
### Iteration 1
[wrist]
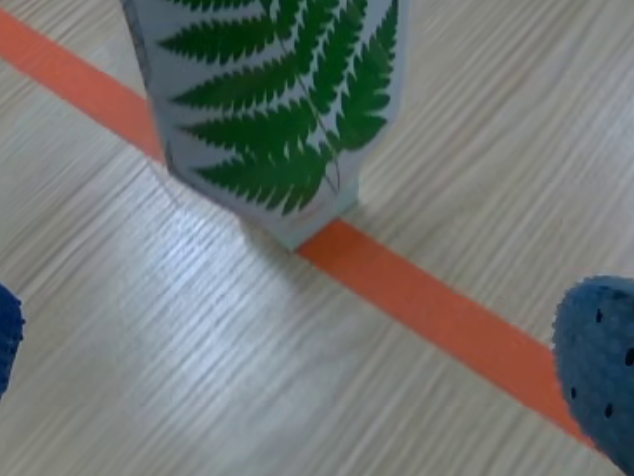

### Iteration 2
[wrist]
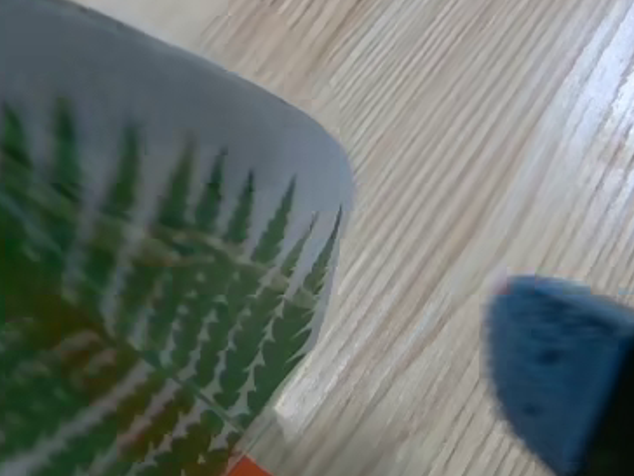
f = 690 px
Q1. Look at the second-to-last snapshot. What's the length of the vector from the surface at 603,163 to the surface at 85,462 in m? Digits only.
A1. 0.192

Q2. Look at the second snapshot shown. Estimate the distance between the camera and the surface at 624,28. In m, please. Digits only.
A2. 0.224

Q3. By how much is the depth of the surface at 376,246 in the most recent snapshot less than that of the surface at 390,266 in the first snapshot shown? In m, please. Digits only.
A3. 0.031

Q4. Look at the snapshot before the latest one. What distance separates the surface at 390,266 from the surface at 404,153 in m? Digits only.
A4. 0.044

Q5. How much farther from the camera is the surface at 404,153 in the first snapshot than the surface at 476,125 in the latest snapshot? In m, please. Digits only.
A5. 0.036

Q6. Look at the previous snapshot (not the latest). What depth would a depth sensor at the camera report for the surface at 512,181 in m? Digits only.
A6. 0.238

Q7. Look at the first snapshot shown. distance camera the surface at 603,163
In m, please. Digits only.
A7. 0.241

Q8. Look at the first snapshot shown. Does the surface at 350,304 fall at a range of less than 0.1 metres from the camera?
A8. no

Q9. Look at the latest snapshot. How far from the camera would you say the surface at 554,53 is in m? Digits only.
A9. 0.220

